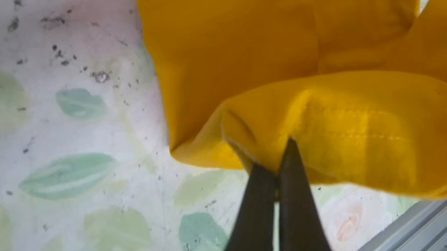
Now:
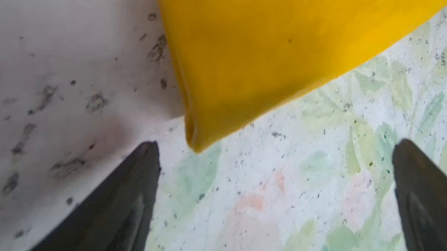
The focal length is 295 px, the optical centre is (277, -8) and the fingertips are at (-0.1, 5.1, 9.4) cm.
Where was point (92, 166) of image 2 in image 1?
[70, 26]
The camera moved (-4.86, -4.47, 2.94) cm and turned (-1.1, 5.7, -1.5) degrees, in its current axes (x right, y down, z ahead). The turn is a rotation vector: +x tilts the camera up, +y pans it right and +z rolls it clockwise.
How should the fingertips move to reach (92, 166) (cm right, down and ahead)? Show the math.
Same point in image 1: (70, 26)
Lens distortion: small
Corrected for the turn = (70, 26) rotated by (1.1, -5.7, 1.5) degrees = (22, 17)
Disparity in y = 17 − 166 = -149 px
Pixels from centre = 17 − (-8) = 25 px
Depth = (focal length × move down − pixels from centre × move ahead) ÷ disparity = (295 × (-4.47) − 25 × 2.94) ÷ (-149) = (-1318.65 − 73.5) ÷ (-149) = -1392.15 ÷ (-149) = 9.3 cm
Right of the camera ≈ -5.9 cm
Down from the camera ≈ 5.2 cm
From the fingertips = (right, down, depth) − fingertips = (-5.9, 5.2, 9.3) − (-0.1, 5.1, 9.4) = (-5.8, 0.1, -0.1) cm
Would closing now pinch that exact spot? no
